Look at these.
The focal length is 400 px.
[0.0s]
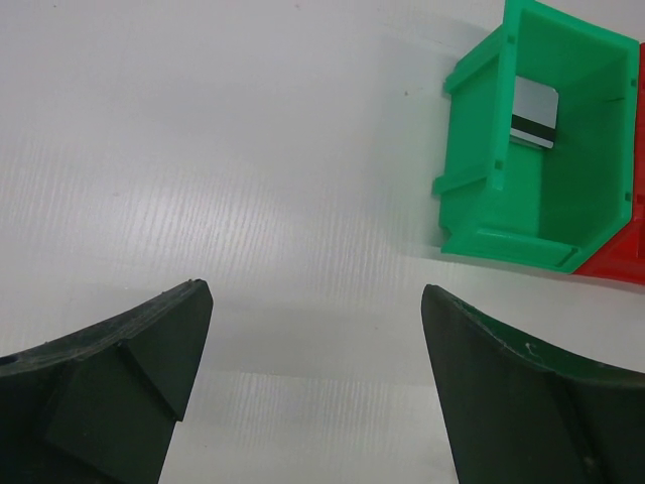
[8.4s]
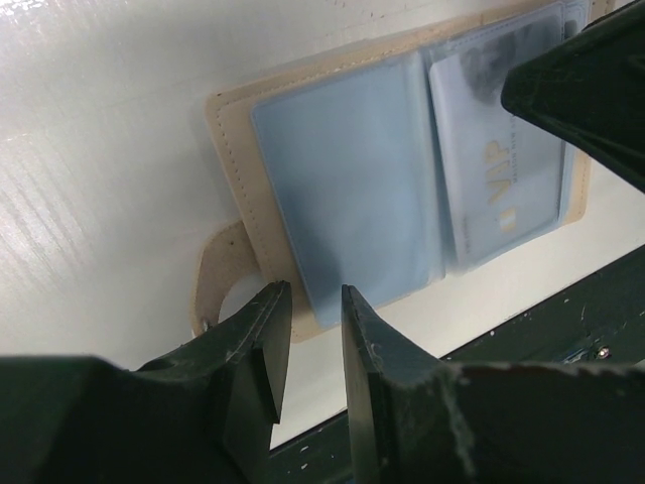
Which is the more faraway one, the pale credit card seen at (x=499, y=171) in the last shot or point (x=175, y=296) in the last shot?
the pale credit card seen at (x=499, y=171) in the last shot
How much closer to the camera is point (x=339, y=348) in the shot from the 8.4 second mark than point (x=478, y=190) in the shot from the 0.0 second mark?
3.3 in
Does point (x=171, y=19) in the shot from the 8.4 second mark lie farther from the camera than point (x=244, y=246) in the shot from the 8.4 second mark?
no
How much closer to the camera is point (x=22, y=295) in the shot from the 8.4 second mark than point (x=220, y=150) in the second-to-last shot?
6.6 in
